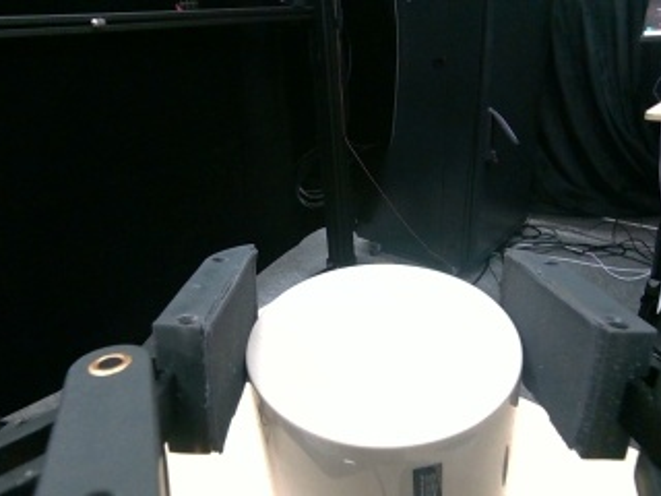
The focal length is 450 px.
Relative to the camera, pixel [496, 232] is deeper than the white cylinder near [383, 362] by 6.1 feet.
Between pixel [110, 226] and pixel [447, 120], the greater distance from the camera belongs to pixel [447, 120].
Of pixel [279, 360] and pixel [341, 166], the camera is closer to pixel [279, 360].
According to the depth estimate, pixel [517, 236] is 7.0 feet from the camera.
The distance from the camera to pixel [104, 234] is 3.9 feet.
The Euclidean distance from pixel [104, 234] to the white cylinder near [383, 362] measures 4.2 feet.
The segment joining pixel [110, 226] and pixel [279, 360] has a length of 4.2 feet.
